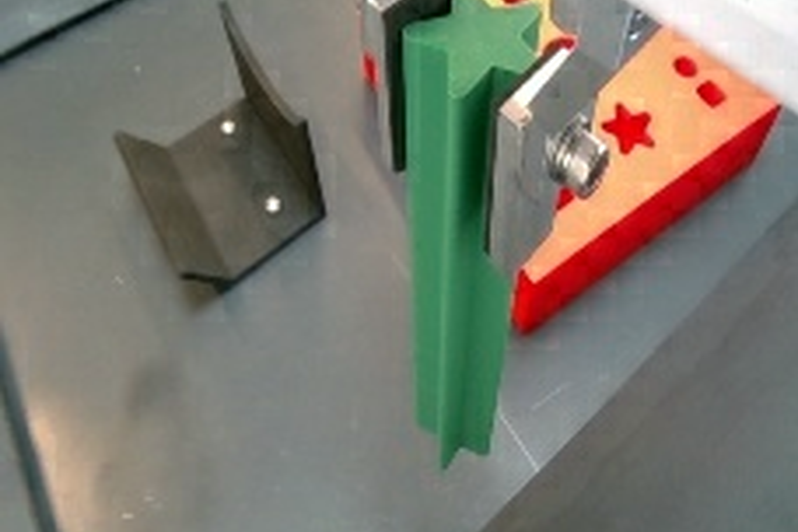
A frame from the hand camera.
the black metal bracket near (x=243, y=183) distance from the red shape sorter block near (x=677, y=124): 31.8 cm
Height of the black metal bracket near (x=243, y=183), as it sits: 5.8 cm
